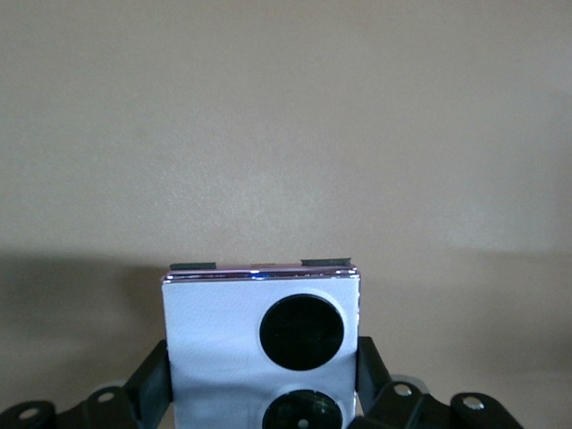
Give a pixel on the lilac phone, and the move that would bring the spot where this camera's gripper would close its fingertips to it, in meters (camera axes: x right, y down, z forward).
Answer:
[223,344], offset (-0.014, -0.015, -0.034)

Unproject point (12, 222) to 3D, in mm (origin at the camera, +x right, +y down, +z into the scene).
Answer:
(-128, 2, 159)

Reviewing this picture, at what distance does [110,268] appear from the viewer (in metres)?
0.172

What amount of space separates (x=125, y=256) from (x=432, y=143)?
21.1 cm

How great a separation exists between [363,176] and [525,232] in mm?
154

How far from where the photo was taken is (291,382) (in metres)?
0.134

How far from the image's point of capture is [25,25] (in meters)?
0.165

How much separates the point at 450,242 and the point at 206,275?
188 mm

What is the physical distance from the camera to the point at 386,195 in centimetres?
23.1

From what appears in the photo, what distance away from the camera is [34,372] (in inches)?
6.29

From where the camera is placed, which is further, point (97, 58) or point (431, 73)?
point (431, 73)

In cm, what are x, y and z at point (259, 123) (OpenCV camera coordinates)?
(-1.7, -5.5, 20.3)

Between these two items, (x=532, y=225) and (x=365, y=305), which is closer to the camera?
(x=365, y=305)

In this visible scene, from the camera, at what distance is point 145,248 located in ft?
0.585

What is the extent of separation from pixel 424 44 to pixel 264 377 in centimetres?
24.4

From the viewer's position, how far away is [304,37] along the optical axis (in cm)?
21.5

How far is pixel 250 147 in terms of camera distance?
200 millimetres

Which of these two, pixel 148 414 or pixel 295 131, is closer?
pixel 148 414
